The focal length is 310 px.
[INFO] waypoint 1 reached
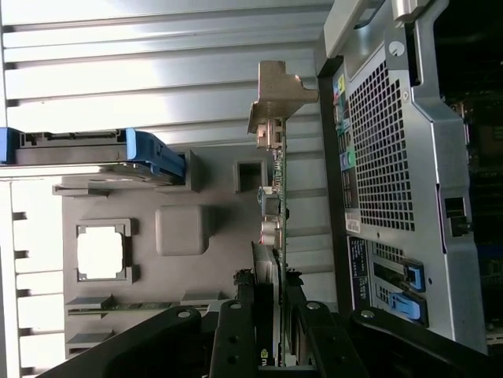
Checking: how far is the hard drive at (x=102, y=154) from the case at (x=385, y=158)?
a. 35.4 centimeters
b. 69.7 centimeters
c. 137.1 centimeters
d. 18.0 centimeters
d
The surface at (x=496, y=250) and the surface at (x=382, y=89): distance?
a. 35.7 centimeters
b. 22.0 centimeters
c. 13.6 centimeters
b
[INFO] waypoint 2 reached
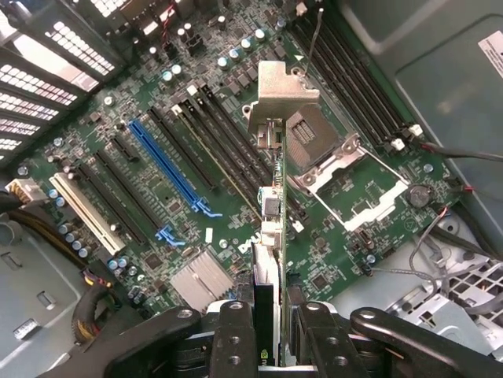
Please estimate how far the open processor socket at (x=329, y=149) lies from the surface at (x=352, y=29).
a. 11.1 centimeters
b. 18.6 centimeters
a
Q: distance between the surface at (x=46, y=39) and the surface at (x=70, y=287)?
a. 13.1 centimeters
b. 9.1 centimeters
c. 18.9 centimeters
c
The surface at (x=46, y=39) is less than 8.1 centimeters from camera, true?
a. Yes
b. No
b
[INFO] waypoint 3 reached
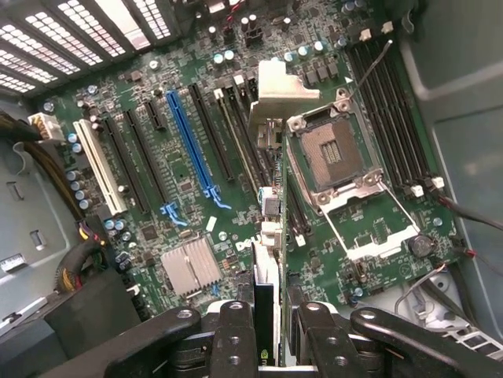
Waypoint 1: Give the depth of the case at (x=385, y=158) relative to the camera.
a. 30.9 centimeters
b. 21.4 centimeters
b
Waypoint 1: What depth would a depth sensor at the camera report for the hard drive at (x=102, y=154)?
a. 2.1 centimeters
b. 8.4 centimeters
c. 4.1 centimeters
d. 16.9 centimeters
d
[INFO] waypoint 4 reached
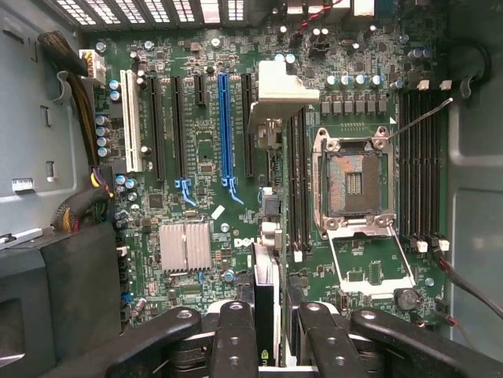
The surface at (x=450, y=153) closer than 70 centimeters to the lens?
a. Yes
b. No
a
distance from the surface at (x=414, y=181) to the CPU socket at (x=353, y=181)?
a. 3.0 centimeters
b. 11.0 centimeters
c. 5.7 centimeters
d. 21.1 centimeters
c
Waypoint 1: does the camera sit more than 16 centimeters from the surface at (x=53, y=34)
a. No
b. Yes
b
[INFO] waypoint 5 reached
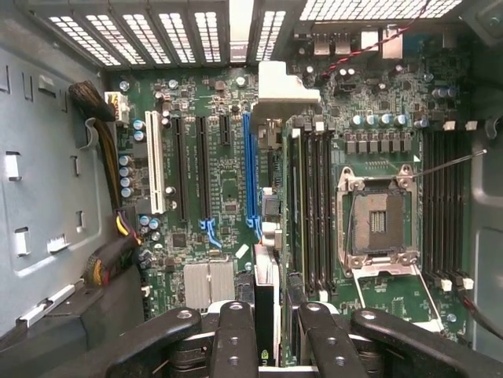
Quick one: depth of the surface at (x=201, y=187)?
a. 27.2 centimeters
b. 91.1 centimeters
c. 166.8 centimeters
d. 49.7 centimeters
a
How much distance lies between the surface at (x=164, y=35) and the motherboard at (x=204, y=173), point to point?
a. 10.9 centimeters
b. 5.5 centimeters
a
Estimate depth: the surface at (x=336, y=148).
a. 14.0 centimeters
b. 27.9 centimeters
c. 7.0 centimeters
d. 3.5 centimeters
b
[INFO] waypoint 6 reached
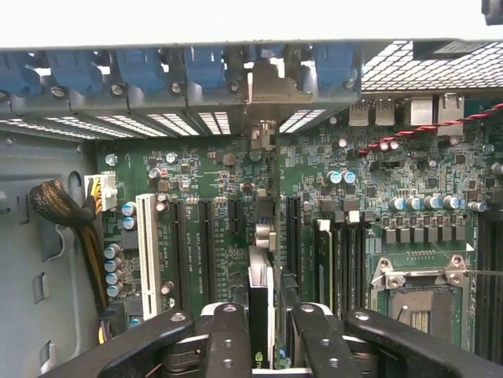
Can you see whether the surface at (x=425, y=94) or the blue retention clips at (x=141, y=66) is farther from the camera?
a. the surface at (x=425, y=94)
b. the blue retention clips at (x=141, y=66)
a
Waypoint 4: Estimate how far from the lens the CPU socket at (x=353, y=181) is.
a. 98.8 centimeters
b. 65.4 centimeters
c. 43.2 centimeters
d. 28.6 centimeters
d
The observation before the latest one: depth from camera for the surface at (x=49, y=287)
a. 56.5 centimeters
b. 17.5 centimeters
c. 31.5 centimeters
b
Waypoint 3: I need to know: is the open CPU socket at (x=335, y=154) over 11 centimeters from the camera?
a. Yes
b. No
a
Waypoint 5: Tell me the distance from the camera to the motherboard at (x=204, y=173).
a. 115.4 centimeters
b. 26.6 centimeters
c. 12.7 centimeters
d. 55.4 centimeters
b
